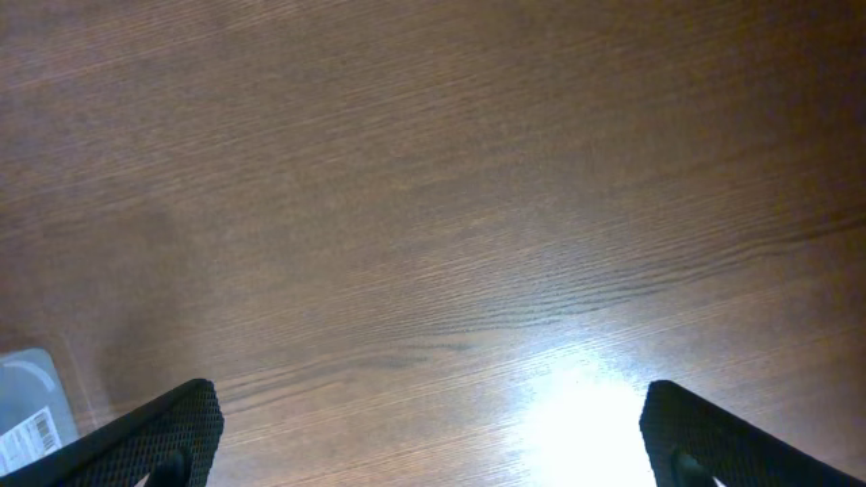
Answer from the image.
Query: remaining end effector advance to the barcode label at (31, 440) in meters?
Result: 0.141 meters
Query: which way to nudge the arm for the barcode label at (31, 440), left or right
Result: left
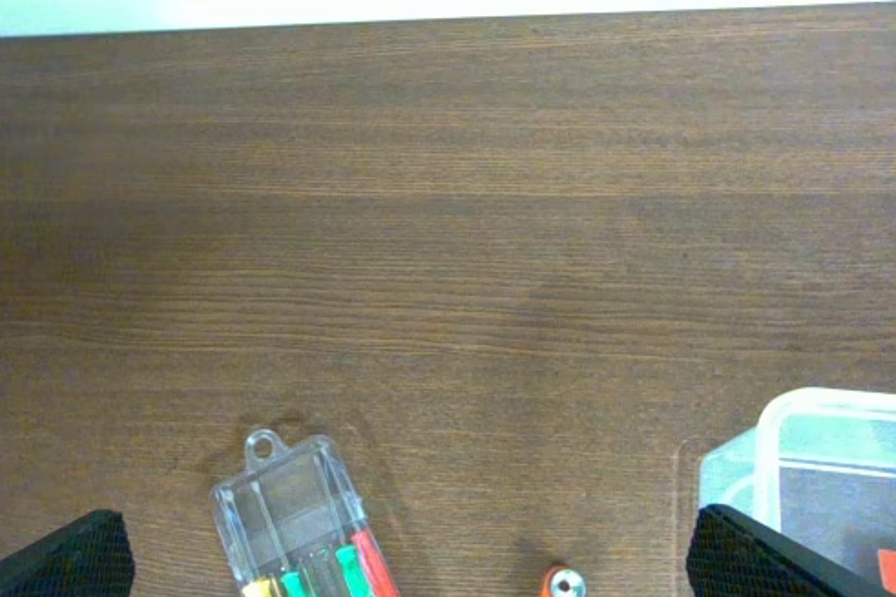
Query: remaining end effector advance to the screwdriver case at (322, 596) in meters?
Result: 0.138 meters
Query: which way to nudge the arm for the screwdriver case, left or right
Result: left
